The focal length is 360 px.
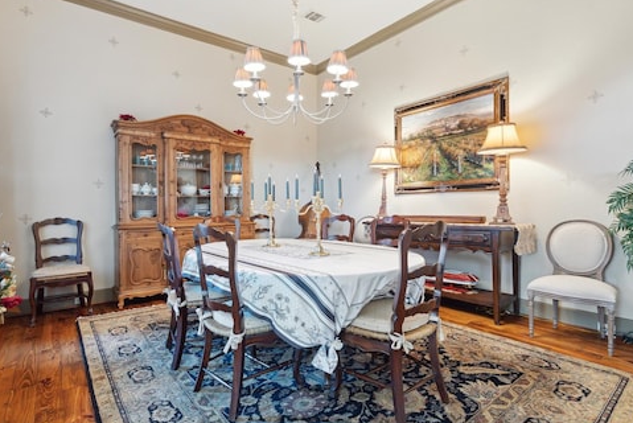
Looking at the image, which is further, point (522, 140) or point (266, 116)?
point (266, 116)

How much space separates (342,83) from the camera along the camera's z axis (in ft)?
8.76

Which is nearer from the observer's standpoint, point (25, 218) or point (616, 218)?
point (616, 218)

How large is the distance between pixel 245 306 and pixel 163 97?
3.19m

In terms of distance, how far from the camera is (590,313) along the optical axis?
284cm

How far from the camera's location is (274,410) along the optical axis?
171cm

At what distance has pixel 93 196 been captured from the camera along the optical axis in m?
3.61

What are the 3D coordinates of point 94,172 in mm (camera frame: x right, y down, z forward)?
(-2274, -401, 3618)

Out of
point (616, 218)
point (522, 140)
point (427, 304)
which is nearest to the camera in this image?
point (427, 304)

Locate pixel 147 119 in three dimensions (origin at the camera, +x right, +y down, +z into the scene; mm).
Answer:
(-1870, -1015, 3912)

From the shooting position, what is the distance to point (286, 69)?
198 inches

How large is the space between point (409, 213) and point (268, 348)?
231cm

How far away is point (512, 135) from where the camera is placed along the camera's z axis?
2980mm

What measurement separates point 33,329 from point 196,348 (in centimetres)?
150

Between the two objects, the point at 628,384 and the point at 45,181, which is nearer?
the point at 628,384

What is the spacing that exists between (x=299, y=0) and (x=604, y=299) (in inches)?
142

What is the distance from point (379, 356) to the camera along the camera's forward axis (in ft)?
7.58

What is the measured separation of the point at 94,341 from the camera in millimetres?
2539

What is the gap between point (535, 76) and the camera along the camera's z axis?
3086 millimetres

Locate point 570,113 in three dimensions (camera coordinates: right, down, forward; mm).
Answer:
(2023, -788, 2904)

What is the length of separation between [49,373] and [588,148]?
4.01m

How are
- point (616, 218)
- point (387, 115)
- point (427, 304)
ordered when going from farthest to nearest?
point (387, 115)
point (616, 218)
point (427, 304)

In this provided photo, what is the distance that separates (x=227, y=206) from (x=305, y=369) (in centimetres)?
253
